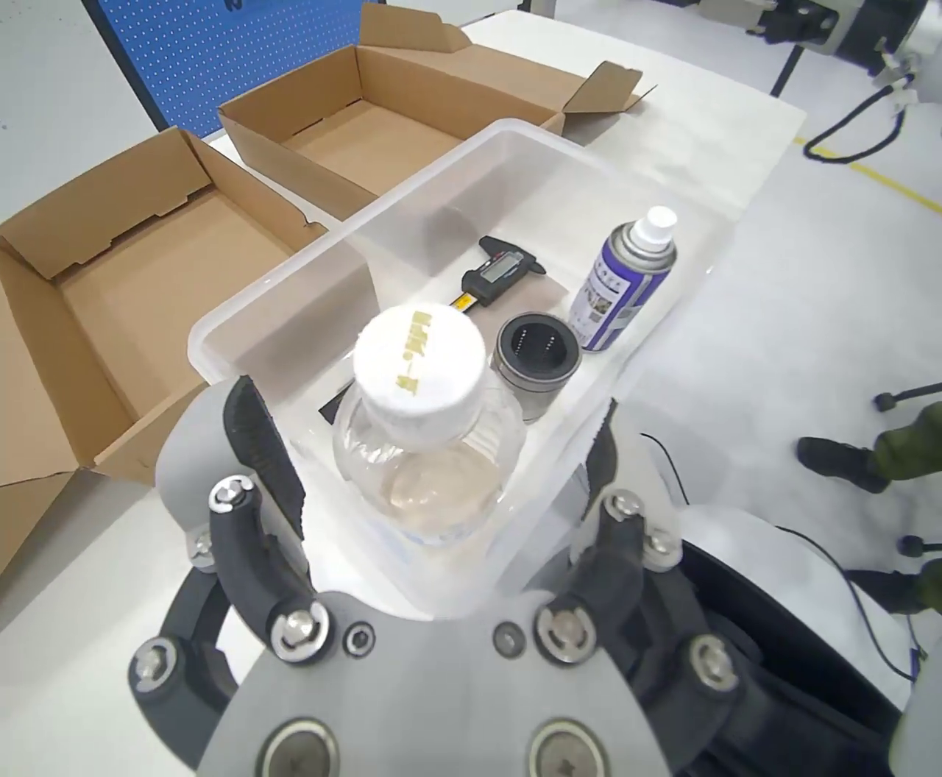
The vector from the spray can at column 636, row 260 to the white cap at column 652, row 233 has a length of 1.6 centimetres.
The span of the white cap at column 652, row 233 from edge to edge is 2.1 centimetres.
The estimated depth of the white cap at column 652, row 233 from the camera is 20.0 centimetres.
